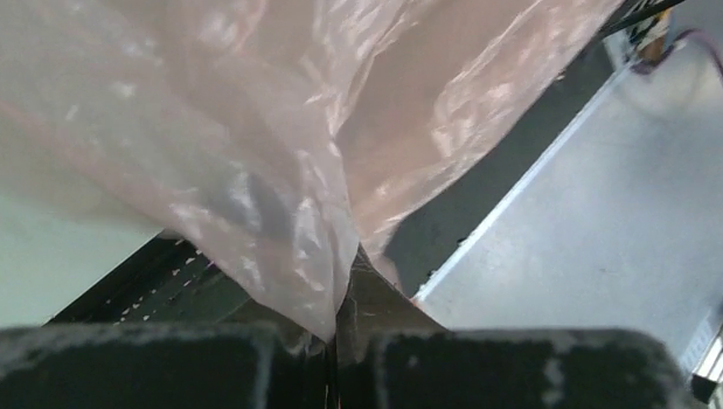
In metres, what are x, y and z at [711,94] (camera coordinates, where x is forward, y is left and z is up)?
(0.540, -0.373, 0.118)

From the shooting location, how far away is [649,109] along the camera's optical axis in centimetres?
47.0

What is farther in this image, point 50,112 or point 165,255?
point 165,255

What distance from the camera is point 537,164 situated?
0.387 meters

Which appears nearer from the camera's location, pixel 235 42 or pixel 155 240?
pixel 235 42

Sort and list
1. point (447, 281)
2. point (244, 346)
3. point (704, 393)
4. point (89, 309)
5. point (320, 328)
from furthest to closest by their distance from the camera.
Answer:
point (704, 393) > point (447, 281) > point (89, 309) > point (320, 328) > point (244, 346)

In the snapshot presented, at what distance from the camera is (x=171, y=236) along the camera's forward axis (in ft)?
0.780

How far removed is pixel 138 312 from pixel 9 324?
0.167 feet

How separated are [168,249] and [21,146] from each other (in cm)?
7.7

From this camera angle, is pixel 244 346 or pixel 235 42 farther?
pixel 235 42

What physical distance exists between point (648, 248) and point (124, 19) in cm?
50.1

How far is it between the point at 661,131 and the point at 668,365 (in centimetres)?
53.3

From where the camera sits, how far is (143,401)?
0.031m

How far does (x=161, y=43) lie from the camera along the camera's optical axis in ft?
0.663

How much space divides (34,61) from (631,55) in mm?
449

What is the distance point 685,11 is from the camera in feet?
1.588

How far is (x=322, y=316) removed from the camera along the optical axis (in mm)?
83

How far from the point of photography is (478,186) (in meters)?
0.351

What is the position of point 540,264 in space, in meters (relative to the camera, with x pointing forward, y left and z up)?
(0.406, -0.141, -0.047)

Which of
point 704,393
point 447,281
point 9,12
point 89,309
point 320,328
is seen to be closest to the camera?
point 320,328

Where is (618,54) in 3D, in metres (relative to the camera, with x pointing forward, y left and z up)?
(0.427, -0.218, 0.128)

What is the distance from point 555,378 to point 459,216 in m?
0.318

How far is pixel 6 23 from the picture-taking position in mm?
187
